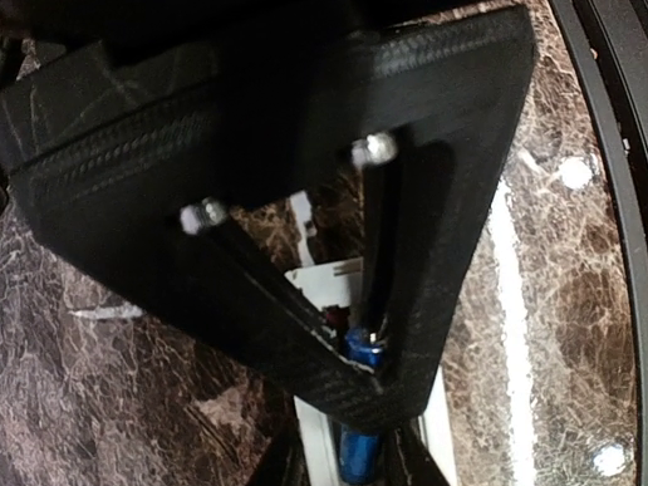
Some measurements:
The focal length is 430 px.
Work out how far left or right the blue battery @ (359, 448) is from the claw. Right by 0.1 in.
I'd like the distance from the camera to the blue battery @ (359, 448). 3.5 in.
